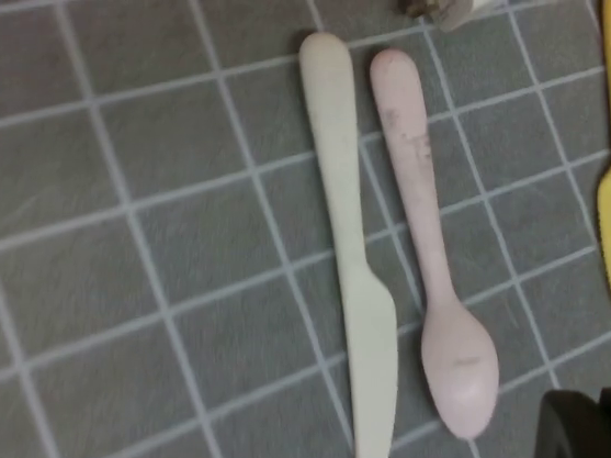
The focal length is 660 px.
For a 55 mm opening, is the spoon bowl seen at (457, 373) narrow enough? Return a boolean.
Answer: true
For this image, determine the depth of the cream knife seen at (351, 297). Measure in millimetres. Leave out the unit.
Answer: 262
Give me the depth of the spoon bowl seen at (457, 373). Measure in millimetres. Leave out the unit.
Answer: 265
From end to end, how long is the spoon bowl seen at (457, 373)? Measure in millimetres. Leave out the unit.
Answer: 53
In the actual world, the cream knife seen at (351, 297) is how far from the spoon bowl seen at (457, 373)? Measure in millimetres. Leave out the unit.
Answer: 53
